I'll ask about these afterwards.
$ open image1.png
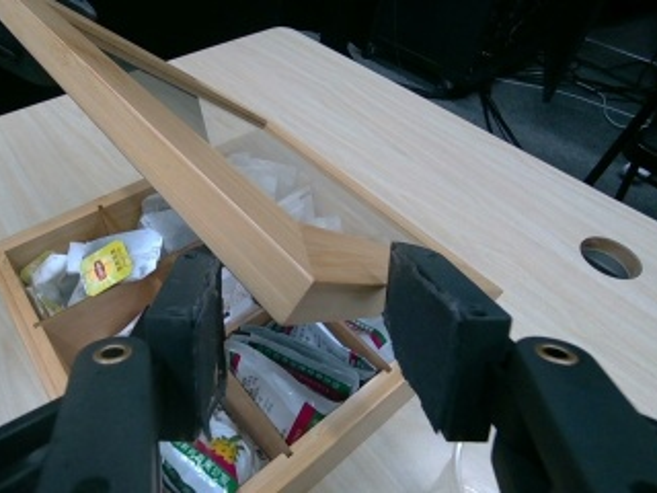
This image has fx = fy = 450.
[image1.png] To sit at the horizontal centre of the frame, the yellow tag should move right.
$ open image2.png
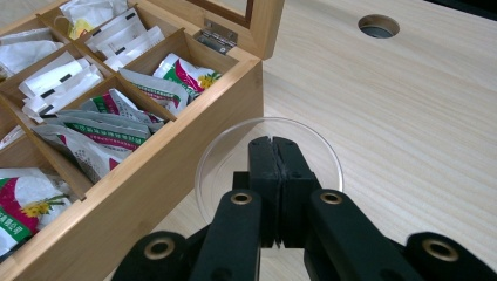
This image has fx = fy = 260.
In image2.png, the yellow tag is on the left.
